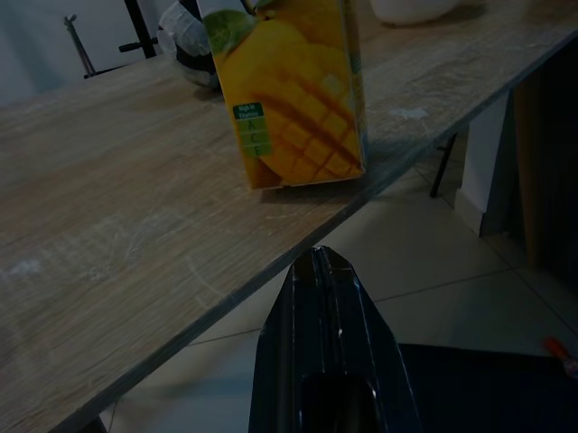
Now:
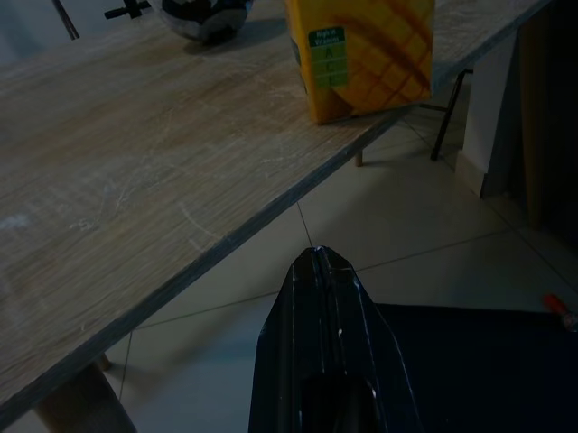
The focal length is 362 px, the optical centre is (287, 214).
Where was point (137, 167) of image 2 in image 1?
[147, 216]
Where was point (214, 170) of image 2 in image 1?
[220, 224]
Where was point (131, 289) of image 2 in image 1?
[138, 344]
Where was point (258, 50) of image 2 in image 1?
hidden
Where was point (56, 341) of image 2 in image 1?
[64, 396]
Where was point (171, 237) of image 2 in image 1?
[177, 292]
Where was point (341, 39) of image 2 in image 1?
moved
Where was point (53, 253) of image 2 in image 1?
[64, 303]
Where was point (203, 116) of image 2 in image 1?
[211, 167]
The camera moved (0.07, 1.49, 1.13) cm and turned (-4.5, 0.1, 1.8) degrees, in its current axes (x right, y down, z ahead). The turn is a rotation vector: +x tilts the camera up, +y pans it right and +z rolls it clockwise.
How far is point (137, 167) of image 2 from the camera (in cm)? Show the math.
Same point in image 1: (147, 216)
Lens distortion: small
Without the rotation = (147, 216) rotated by (4.5, -0.1, -1.8) degrees = (146, 192)
Shift in y = 192 - 167 = 25 px
Pixels from centre = 192 - 214 = -22 px
Depth = (focal length · move down - pixels from centre · move ahead) / shift = (362 · 1.49 - (-22) · 1.13) / 25 = (539.38 - (-24.86)) / 25 = 564.24 / 25 = 22.6 cm
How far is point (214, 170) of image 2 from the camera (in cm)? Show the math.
Same point in image 1: (220, 224)
Lens distortion: small
Without the rotation = (220, 224) rotated by (4.5, -0.1, -1.8) degrees = (219, 198)
Shift in y = 198 - 170 = 28 px
Pixels from centre = 198 - 214 = -16 px
Depth = (focal length · move down - pixels from centre · move ahead) / shift = (362 · 1.49 - (-16) · 1.13) / 28 = (539.38 - (-18.08)) / 28 = 557.46 / 28 = 19.9 cm
